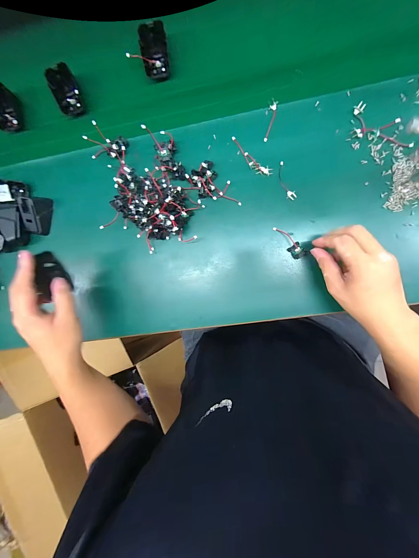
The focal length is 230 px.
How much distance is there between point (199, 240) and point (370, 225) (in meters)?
0.28

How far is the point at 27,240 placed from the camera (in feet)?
1.42

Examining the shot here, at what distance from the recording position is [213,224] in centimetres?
40.5

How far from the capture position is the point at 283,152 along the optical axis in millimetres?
383

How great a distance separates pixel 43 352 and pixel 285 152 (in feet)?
1.53

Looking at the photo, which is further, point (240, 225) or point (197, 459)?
point (240, 225)

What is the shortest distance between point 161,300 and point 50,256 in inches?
7.37

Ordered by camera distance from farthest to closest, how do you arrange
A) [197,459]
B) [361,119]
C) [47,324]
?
1. [361,119]
2. [47,324]
3. [197,459]

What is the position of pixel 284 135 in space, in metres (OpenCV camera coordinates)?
(0.122, -0.234, 0.380)

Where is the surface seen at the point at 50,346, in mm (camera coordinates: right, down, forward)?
(-212, 90, 312)

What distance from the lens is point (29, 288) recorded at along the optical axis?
1.021 feet

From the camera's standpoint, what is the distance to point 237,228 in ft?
1.31

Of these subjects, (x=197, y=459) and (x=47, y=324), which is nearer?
(x=197, y=459)

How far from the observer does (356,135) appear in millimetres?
364

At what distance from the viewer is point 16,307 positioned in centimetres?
31.8

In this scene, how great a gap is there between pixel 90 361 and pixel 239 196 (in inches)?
17.22

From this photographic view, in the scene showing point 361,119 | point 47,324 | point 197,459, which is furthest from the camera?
point 361,119

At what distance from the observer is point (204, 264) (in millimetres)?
417

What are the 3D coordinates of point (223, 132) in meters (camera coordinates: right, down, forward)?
(0.023, -0.244, 0.391)

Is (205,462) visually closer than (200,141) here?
Yes

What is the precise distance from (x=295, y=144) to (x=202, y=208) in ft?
0.59

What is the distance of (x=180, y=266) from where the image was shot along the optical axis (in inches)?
16.78

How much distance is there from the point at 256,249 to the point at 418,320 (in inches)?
9.34
